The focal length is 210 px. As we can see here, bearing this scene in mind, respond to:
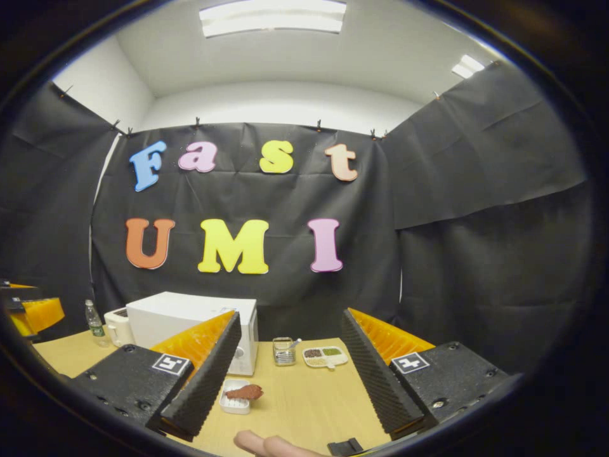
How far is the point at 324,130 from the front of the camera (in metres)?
1.241

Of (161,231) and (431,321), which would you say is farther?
(161,231)

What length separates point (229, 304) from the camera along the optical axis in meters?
0.679

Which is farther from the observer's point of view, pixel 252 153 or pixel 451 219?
pixel 252 153

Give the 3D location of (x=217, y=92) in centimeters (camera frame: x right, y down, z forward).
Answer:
(-82.2, -156.0, 147.7)

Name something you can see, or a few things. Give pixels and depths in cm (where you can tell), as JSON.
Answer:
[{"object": "divided dish", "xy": [324, 356], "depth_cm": 64.5}, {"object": "microwave oven", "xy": [186, 318], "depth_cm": 47.4}, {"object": "wire basket", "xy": [285, 350]}]

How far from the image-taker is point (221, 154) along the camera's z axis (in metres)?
1.077

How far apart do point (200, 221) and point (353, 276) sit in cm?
88.2

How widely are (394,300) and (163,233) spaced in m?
1.340

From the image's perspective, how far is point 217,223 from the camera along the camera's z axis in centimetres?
100.0

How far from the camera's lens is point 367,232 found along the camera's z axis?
1098 mm

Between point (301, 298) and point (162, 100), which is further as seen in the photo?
point (162, 100)

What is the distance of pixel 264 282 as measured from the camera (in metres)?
0.972

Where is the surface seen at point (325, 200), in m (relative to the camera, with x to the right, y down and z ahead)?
(0.120, -0.177, 1.117)

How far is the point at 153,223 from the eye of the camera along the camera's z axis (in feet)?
2.926

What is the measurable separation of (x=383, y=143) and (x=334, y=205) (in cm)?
66.1

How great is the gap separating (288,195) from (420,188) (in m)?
0.722

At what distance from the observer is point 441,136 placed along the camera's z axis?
2.523ft
